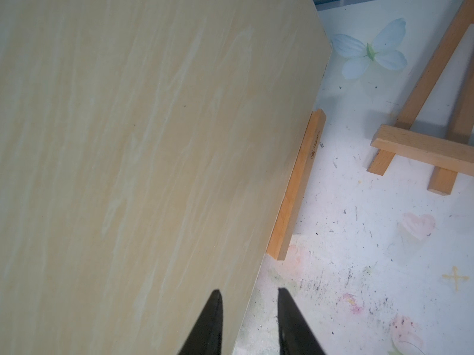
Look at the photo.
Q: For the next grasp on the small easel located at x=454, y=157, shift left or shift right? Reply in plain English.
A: For alignment with the small easel located at x=454, y=157, the direction of travel is right.
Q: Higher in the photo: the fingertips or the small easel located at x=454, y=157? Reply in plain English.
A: In the photo, the small easel located at x=454, y=157 appears higher than the fingertips.
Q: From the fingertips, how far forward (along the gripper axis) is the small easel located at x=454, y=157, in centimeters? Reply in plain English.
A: Ignoring sideways offset, the small easel located at x=454, y=157 is ahead of the fingertips along the gripper's pointing direction by 16 centimeters.
